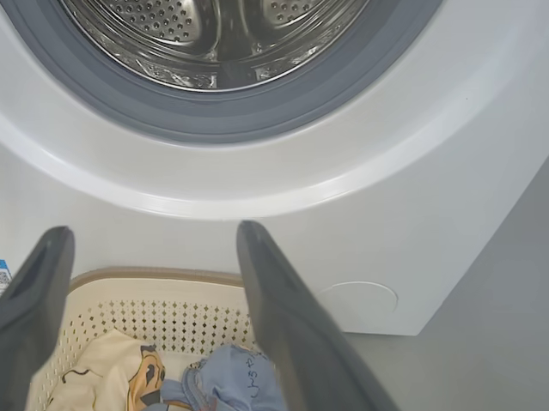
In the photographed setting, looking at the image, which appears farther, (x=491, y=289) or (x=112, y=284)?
(x=491, y=289)

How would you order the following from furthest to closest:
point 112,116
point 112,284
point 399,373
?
point 399,373 > point 112,284 > point 112,116

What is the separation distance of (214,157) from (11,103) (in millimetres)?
189

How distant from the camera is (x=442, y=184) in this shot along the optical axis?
41.9cm

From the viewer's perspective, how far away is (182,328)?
513 mm

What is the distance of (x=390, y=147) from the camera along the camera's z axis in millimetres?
397

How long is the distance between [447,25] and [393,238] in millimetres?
211

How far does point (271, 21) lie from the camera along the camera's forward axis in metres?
0.65

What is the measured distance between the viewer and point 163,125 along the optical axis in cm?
36.1

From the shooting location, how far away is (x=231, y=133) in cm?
37.5

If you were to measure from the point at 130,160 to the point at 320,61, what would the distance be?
19.2cm

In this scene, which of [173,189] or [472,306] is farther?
[472,306]

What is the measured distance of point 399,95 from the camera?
37.0 cm

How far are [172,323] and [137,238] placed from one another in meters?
0.13

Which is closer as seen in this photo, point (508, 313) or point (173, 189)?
point (173, 189)

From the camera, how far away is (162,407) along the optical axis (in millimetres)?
446

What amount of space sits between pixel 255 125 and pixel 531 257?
1.945 ft

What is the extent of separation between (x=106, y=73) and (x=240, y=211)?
18.4 cm

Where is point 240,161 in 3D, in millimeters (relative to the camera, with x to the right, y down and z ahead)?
(-31, -40, 398)

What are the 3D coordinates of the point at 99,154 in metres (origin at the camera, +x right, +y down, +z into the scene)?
(-0.162, -0.046, 0.372)

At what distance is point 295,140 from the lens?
0.39 metres

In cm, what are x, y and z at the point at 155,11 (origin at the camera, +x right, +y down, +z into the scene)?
(-17.7, -30.1, 60.9)

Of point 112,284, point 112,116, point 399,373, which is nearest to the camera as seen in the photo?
point 112,116
